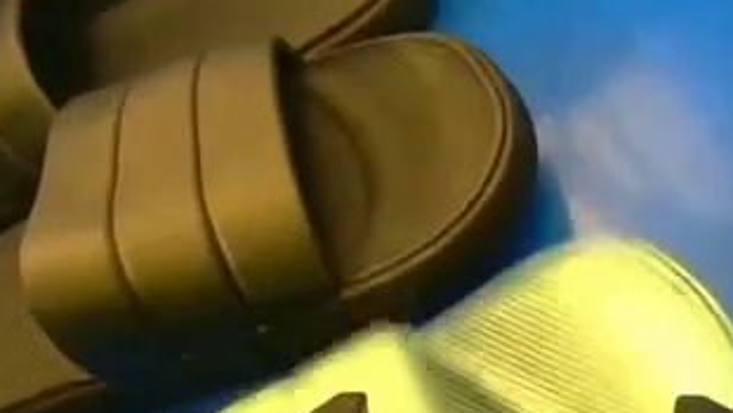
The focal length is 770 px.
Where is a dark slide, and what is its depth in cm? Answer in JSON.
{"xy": [286, 194], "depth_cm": 20.0}
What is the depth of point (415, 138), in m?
0.222
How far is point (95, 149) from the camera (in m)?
0.210
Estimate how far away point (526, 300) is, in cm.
17.6
